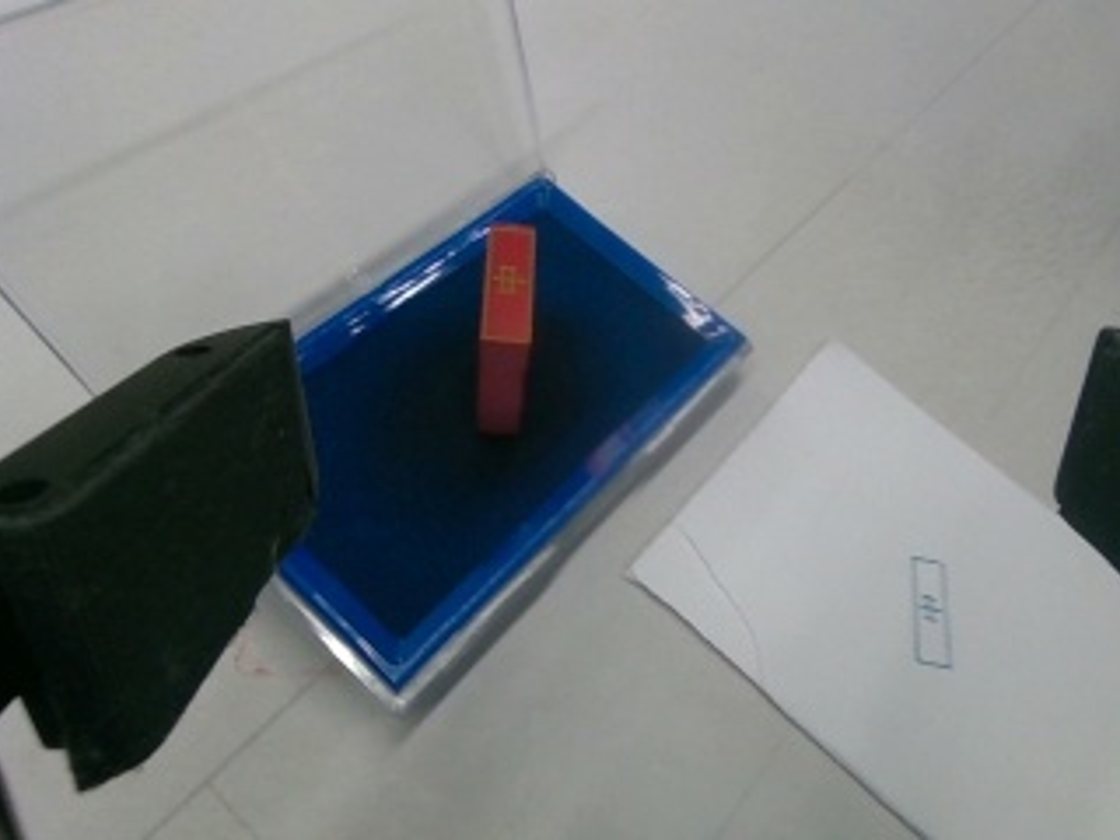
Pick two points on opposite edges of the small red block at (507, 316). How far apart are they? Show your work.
Actual size ≈ 5.0 cm
Edges: (501, 433), (512, 226)
Apparent size = √((512 − 501)² + (433 − 226)²) = 207 px
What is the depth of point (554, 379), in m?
0.20
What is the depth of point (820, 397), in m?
0.24
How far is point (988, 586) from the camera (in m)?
0.22
